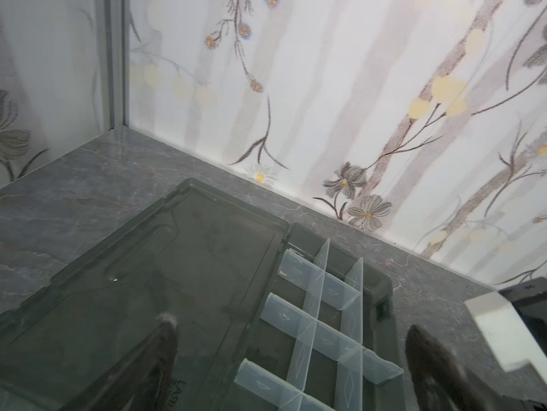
In camera coordinates, point column 38, row 297 has a depth of 9 inches.
The real-world distance between point column 156, row 315 and point column 358, row 76 is approximately 18 inches.
Point column 474, row 164 sits 18 inches from the camera.
